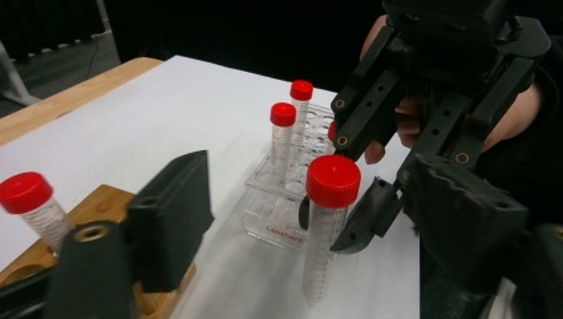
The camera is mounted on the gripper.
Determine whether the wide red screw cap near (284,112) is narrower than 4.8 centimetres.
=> Yes.
